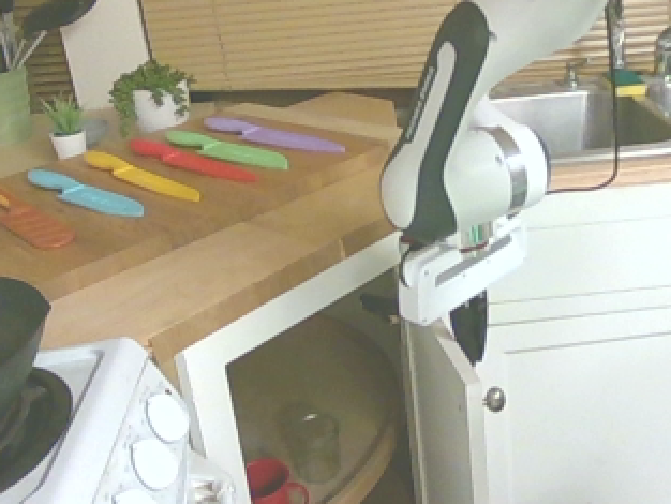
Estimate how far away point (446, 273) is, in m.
0.977
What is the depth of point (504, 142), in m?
0.860
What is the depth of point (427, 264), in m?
0.947
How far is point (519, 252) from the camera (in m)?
1.066
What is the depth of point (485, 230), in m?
0.969
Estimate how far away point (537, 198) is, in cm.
88.6
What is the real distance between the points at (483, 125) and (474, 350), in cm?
31.0
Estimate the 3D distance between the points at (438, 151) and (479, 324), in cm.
33.6
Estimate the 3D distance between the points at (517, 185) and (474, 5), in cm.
20.7
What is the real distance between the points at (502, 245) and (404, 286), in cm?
15.4
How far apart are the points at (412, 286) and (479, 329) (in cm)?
14.4
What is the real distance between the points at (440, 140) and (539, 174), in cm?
14.4
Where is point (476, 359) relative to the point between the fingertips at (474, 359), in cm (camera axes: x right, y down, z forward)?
0.2, -0.2, -1.3
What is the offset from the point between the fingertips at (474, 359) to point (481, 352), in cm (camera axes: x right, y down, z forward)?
0.8, -1.0, -0.9
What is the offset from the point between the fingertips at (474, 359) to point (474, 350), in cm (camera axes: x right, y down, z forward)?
-0.1, -1.4, -1.9
